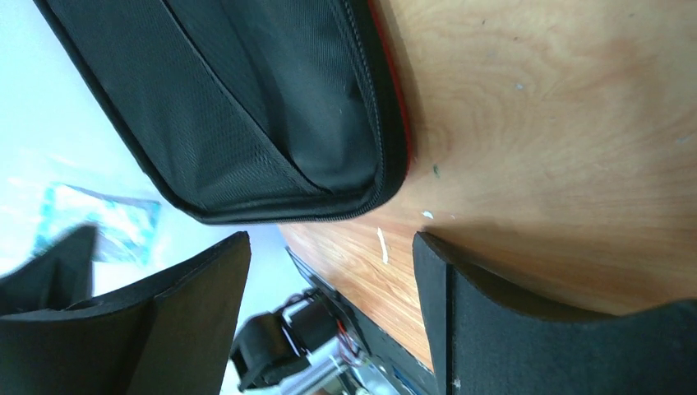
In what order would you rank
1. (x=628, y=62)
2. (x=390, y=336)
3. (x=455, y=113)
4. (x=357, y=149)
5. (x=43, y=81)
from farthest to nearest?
(x=43, y=81) > (x=390, y=336) > (x=357, y=149) > (x=455, y=113) > (x=628, y=62)

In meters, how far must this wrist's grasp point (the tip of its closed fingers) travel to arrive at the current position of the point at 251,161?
0.057

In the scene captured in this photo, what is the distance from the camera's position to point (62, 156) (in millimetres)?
651

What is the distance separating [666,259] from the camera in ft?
0.213

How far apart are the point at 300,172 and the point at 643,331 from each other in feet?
0.411

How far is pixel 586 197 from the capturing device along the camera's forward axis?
0.073 meters

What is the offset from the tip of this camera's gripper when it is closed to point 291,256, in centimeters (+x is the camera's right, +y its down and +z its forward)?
(-11.2, 11.4, 62.8)

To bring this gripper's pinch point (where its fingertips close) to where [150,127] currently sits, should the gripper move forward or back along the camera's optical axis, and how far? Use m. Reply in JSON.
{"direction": "forward", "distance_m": 0.075}

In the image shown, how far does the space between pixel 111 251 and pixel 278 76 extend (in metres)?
0.715

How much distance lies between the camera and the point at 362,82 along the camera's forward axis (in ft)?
0.343

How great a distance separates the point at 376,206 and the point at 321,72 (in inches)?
2.02

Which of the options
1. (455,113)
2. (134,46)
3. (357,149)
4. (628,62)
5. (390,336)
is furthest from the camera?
(390,336)

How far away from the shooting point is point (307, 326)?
0.478 metres

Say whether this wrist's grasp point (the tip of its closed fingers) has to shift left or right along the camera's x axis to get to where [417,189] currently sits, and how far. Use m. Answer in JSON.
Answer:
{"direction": "right", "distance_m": 0.033}

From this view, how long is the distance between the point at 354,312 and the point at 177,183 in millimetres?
260

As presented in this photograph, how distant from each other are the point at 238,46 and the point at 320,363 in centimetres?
70.3

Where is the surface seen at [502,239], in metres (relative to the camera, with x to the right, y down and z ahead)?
(0.046, 0.013, 0.104)

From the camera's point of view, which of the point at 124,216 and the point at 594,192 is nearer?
the point at 594,192

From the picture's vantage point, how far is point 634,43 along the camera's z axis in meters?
0.053

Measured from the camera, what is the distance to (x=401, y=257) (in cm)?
18.7

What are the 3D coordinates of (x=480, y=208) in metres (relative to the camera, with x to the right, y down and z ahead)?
(0.040, 0.004, 0.106)

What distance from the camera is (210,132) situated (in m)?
0.182

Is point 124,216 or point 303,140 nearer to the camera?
point 303,140

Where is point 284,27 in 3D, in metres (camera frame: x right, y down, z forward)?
(-0.020, -0.055, 0.115)

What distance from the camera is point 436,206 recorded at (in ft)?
0.421

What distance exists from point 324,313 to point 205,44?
0.409m

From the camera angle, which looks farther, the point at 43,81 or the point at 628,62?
the point at 43,81
